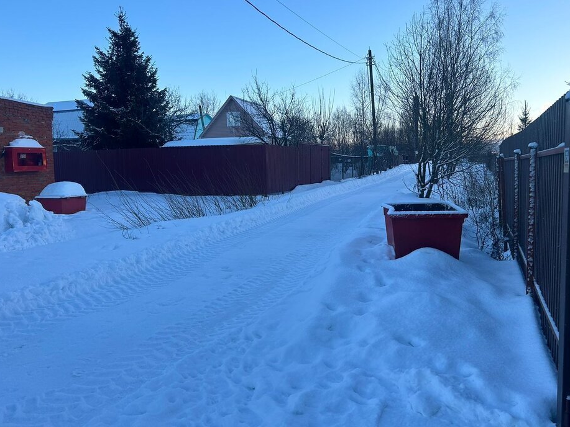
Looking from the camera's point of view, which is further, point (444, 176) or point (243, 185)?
point (243, 185)

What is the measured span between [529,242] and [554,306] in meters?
1.42

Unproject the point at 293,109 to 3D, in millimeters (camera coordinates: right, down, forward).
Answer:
(475, -5667, 24949)

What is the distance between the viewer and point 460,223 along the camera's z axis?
6.03m

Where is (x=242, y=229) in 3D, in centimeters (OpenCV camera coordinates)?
(-101, 39, 1081)

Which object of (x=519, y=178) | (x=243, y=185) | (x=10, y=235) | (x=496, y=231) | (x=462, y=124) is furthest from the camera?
(x=243, y=185)

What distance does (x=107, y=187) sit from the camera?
2502 centimetres

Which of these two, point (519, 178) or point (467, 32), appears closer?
point (519, 178)

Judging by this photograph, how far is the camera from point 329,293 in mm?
4979

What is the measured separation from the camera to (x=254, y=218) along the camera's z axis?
475 inches

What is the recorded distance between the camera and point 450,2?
11686mm

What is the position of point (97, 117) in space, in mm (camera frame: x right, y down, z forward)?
(-11637, -5954, 28559)

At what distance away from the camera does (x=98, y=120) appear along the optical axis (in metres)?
28.6

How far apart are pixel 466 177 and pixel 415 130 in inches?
77.6

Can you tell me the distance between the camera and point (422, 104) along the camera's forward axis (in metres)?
12.0

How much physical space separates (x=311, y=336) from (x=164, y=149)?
20149 mm

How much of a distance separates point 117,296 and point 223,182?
15565 mm

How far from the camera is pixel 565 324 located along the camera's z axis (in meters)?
2.63

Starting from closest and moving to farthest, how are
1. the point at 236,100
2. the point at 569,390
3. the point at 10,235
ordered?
1. the point at 569,390
2. the point at 10,235
3. the point at 236,100

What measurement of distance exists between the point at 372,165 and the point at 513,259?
28.4 metres

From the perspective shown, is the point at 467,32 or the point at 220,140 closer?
the point at 467,32

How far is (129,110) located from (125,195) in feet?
26.2

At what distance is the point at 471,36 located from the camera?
37.9 ft
